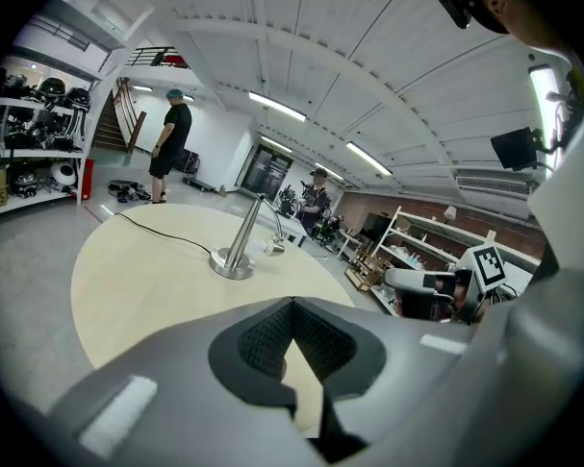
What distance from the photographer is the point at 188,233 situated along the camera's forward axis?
0.491 m

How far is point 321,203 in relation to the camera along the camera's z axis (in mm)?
2191

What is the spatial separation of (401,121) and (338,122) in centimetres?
141.8

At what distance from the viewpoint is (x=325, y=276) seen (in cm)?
76.2

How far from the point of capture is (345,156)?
159.41 inches

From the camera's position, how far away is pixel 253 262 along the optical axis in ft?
1.624

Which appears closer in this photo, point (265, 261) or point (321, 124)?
point (265, 261)

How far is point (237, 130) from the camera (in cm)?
390.2

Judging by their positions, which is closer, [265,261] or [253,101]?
[265,261]

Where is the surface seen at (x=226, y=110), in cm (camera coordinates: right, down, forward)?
(-215.6, -400.5, 358.3)

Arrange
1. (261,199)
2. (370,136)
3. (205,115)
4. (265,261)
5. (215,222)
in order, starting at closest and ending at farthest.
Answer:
(261,199) → (265,261) → (215,222) → (370,136) → (205,115)

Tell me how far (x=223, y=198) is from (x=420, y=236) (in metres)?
5.334

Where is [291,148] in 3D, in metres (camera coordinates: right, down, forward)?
(-0.035, -3.127, 4.806)

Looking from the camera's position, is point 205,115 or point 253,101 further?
point 205,115

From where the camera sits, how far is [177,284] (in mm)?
282

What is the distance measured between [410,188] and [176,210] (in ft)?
17.237

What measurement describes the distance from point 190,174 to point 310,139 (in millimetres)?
4079

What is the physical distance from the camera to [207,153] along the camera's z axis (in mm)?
3959

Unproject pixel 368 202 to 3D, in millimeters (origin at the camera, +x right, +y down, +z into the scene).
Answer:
(2954, -1182, 5080)

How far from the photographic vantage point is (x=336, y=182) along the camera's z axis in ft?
16.818

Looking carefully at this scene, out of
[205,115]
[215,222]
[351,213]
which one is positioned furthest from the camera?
[351,213]

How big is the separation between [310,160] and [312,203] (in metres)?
3.718

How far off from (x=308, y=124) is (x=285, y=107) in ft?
4.253
